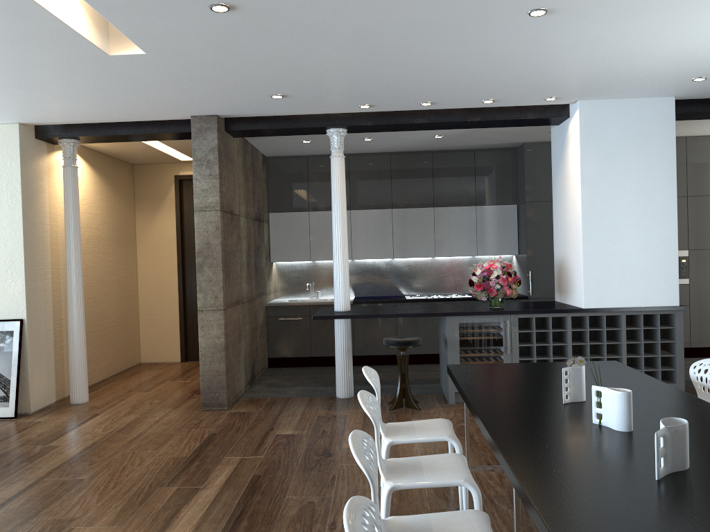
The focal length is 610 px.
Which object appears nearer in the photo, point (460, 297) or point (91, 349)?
point (91, 349)

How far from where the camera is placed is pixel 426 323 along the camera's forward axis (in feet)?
27.7

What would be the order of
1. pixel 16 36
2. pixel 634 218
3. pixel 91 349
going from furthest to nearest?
pixel 91 349, pixel 634 218, pixel 16 36

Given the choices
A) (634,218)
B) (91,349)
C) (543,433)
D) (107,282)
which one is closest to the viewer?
(543,433)

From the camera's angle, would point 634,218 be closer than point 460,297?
Yes

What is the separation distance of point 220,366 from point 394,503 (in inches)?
117

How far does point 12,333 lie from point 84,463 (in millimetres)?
2263

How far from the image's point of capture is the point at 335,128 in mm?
6538

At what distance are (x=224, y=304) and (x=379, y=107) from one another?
252 cm

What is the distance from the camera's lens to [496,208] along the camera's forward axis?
8.77m

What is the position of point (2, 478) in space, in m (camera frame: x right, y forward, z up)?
(-2.55, 4.45, -1.54)

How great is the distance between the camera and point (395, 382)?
7333mm

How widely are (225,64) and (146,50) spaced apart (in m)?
0.59

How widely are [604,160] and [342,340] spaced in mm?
3233

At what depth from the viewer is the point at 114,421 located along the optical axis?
5.95 m

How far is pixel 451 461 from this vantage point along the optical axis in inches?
126

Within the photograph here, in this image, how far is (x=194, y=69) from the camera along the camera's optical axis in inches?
185

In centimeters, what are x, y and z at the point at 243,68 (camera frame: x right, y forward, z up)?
(-85, 471, 152)

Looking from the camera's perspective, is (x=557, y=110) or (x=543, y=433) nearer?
(x=543, y=433)

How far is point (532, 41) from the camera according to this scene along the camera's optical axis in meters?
4.30

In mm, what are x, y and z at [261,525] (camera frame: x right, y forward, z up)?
(-541, 3539, -1494)

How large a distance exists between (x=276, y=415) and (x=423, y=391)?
1.76 m

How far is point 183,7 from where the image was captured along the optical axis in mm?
3537
